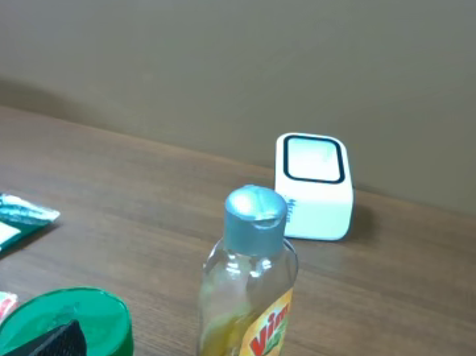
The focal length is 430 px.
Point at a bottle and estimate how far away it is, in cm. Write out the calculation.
Position in the image: (252, 261)
Edges: (199, 302), (288, 316)
Size in the image = sqrt((288 - 199)**2 + (316 - 302)**2) = 90 px
Real size ~ 4.7 cm
Distance from the camera = focal length * real size / size in the image = 430 * 4.7 / 90 = 22.5 cm
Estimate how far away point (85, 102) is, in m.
0.725
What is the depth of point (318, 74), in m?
0.587
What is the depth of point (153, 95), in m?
0.680
